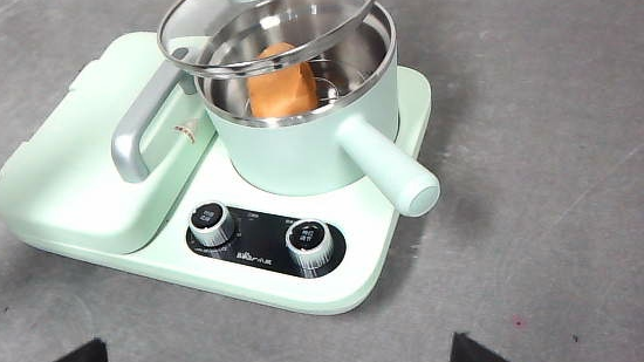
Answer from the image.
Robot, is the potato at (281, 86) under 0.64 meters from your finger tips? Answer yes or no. yes
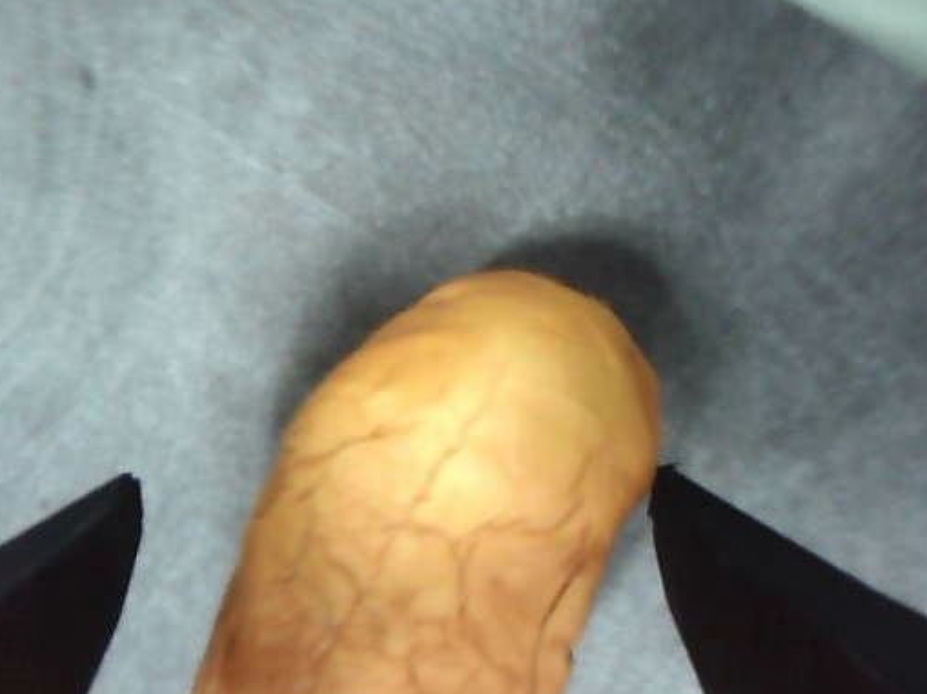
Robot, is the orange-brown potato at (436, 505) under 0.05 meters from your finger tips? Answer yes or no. yes
